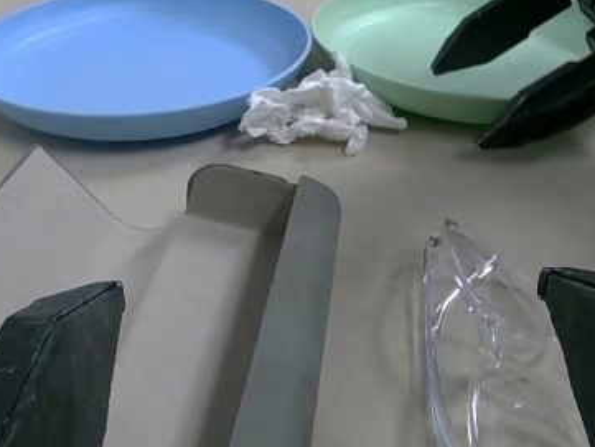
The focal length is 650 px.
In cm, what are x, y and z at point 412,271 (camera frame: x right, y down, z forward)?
(3.9, 1.6, 22.4)

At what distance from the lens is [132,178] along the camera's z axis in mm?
260

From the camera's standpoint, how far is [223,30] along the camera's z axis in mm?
392

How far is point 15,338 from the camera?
0.072 m

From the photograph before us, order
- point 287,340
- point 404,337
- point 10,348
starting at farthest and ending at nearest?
point 404,337 → point 287,340 → point 10,348

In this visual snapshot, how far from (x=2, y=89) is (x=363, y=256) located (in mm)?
212

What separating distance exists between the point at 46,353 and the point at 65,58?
322 millimetres

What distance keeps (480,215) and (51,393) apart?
207 millimetres

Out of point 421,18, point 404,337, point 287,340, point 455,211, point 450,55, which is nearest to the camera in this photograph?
point 287,340

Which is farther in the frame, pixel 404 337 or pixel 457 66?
pixel 457 66

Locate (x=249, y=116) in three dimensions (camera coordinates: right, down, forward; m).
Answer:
(-0.021, -0.047, 0.287)

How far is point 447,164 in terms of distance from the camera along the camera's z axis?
0.920ft

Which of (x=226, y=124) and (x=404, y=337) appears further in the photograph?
(x=226, y=124)

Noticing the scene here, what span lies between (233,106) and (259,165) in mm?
33

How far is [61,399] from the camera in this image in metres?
0.073

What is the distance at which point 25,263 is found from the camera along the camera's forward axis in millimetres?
191

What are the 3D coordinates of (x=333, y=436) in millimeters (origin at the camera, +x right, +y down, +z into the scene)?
(9, 56, 171)

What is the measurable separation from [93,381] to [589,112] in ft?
0.791

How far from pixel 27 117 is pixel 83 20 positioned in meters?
0.147

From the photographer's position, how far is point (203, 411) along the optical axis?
0.170 meters

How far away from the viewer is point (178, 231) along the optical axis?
0.231 metres

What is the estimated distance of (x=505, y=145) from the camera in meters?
0.277

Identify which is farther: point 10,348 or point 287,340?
point 287,340
